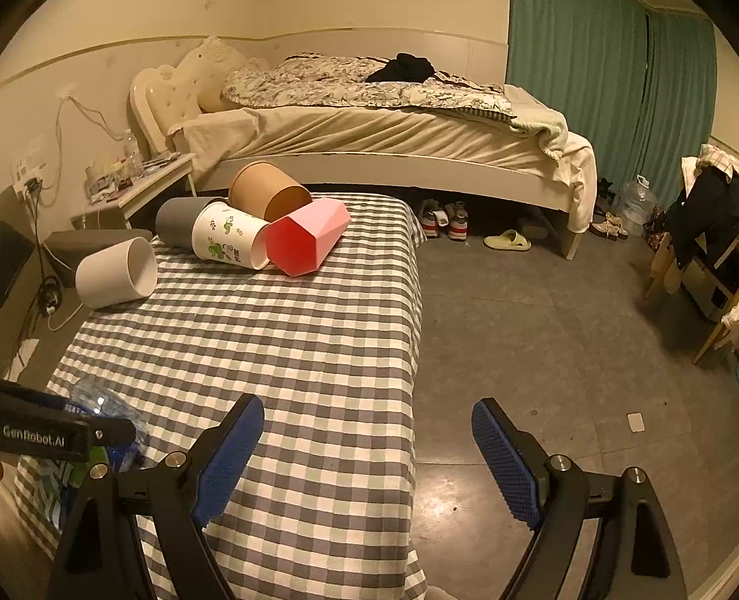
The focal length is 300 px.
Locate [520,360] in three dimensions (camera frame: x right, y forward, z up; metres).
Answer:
(0.477, 0.856, -0.186)

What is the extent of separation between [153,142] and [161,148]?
0.059m

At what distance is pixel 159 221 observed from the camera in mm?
322

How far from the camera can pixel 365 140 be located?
1062 millimetres

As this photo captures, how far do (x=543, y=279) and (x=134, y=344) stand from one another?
1.360 meters

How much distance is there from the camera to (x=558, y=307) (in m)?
1.030

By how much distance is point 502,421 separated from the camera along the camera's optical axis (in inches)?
3.54

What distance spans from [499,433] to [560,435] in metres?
0.823

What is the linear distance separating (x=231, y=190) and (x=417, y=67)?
1.651 metres

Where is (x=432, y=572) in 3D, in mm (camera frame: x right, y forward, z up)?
(135, 432, -575)

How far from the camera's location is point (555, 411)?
2.347ft

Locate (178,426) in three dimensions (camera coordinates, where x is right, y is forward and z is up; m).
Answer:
(-0.147, 0.182, -0.095)

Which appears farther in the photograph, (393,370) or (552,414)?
(552,414)

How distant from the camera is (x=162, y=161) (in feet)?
3.021

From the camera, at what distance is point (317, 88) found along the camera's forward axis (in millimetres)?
1138

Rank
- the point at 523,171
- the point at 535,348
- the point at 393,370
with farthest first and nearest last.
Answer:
the point at 523,171, the point at 535,348, the point at 393,370

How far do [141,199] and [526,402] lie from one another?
142.4 centimetres

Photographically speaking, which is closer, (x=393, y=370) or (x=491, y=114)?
(x=393, y=370)

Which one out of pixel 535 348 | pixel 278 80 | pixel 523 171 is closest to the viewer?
pixel 535 348

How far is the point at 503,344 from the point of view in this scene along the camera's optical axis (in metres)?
0.903

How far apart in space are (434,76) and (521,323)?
4.922 ft

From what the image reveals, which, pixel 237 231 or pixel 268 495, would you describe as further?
pixel 237 231

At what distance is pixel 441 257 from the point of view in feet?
4.073
